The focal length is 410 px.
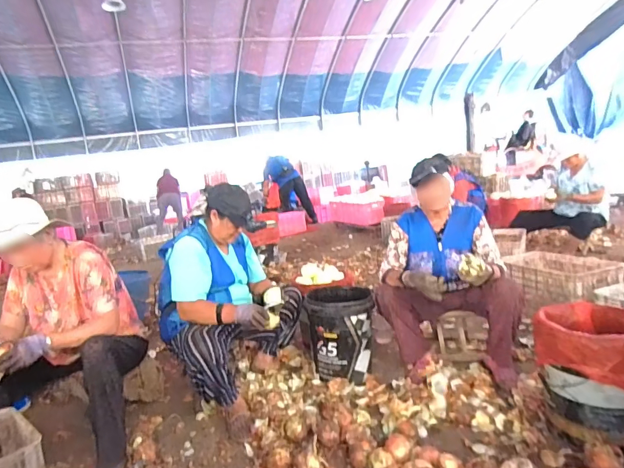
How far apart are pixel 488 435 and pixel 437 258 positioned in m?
0.683

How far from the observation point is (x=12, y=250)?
4.479 ft

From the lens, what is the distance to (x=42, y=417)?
5.629ft

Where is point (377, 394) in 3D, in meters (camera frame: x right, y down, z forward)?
(0.256, 0.642, 1.647)

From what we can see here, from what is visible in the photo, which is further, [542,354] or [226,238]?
[226,238]

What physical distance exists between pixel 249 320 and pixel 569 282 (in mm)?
1543

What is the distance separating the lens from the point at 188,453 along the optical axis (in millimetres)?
1389

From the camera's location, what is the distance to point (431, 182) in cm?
170.1

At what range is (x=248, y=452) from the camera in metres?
1.361

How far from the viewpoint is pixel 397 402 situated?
4.889 ft

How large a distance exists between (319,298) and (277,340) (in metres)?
0.280

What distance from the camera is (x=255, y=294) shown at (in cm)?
186.3

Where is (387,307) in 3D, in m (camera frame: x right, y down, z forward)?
(0.303, 0.301, 1.684)

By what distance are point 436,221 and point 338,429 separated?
919mm

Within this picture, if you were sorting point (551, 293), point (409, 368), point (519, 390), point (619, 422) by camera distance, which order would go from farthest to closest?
point (551, 293), point (409, 368), point (519, 390), point (619, 422)

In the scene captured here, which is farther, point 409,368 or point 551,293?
point 551,293

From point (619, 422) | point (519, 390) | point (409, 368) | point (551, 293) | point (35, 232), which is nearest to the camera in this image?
point (619, 422)

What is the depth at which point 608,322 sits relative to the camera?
1385mm

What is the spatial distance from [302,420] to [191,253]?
771mm

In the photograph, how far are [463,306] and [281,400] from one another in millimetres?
852

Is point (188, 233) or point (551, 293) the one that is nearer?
point (188, 233)

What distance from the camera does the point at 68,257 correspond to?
1.434m

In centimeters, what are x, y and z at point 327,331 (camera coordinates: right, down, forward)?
(6.0, 40.4, 169.4)
